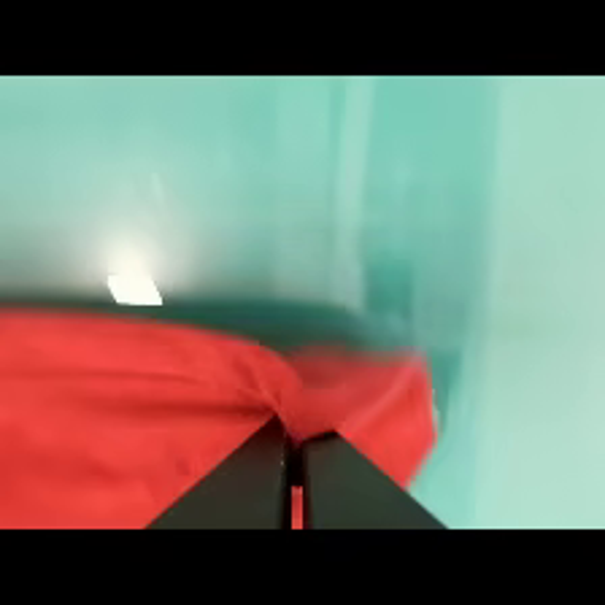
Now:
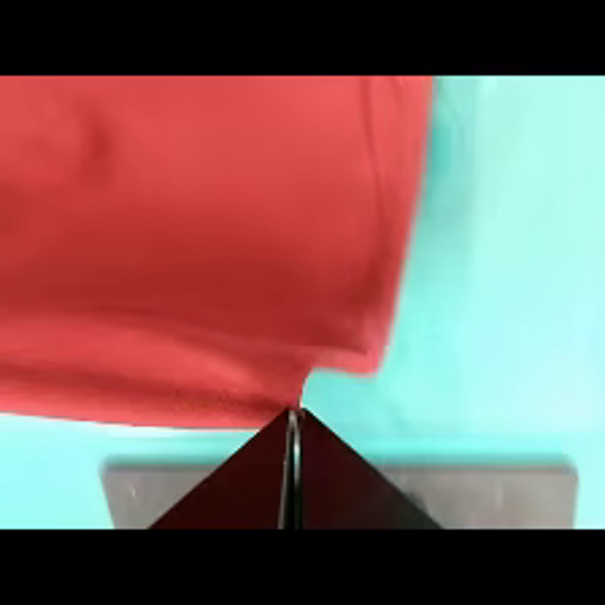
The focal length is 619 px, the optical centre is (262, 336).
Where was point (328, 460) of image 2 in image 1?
on the gripper
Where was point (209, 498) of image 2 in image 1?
on the gripper
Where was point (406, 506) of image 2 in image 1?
on the gripper
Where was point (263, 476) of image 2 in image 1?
on the gripper
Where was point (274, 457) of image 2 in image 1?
on the gripper
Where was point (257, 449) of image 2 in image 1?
on the gripper
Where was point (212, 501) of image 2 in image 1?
on the gripper
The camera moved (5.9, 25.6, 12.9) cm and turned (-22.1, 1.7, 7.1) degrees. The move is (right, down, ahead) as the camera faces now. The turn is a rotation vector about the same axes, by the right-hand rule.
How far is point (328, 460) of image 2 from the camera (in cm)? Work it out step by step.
In image 1: it moves with the camera, so can't triangulate
Depth ≈ 13.3 cm
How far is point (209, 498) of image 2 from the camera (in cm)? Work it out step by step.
In image 1: it moves with the camera, so can't triangulate
Depth ≈ 11.4 cm
